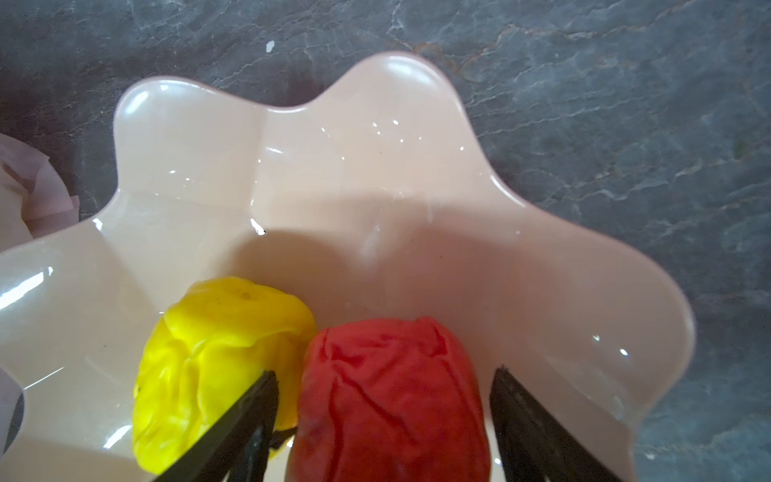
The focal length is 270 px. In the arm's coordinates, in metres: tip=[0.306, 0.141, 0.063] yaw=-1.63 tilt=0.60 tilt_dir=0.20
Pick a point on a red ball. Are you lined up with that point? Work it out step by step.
Red ball: pixel (392, 417)
Where the gripper would land, going straight down: (377, 389)
Offset right in the image ≈ 0.007 m
Offset up in the image ≈ 0.001 m
Image right, in the arm's axes = (cos(yaw), sin(yaw)) = (cos(-1.63), sin(-1.63)) = (-0.059, -0.998)
Image up, in the arm's axes = (-sin(yaw), cos(yaw)) = (0.998, -0.059)
Move = offset right × image right + offset up × image up = 0.007 × (-0.059, -0.998) + 0.001 × (0.998, -0.059) = (0.001, -0.007) m
Target = tip + move = (0.306, 0.141) + (0.001, -0.007) = (0.307, 0.134) m
Length of the move = √(0.001² + (-0.007)²) = 0.007 m
Lined up (within 0.02 m)? 0.007 < 0.02, so yes
